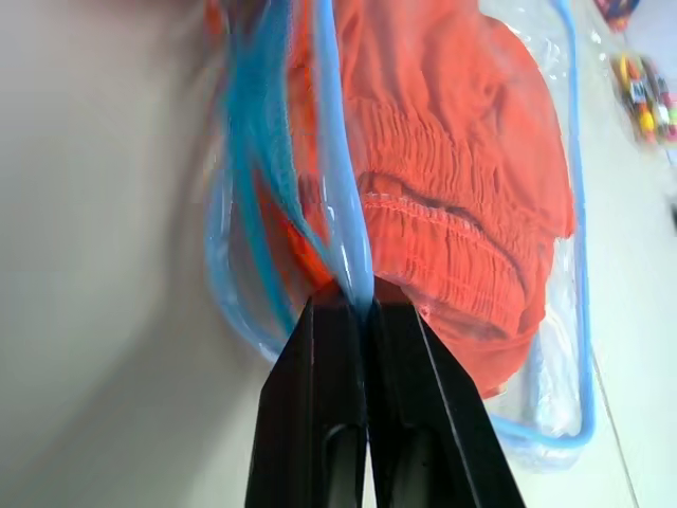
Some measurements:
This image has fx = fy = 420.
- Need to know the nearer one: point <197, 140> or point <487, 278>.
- point <197, 140>
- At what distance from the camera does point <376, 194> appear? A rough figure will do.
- 13 centimetres
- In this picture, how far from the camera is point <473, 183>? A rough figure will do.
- 15 centimetres
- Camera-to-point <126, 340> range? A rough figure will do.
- 10 centimetres
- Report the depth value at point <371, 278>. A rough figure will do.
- 8 centimetres
